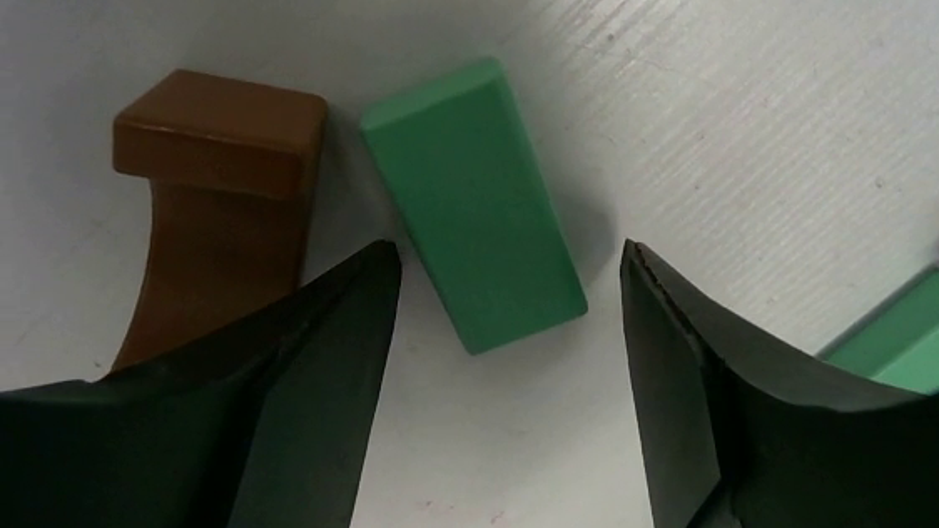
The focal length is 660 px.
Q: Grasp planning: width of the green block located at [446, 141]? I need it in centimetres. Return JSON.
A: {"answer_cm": 2.9}
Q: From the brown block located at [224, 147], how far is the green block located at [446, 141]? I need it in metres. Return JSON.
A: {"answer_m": 0.039}
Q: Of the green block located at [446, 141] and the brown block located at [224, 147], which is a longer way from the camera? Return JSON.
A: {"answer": "green block"}
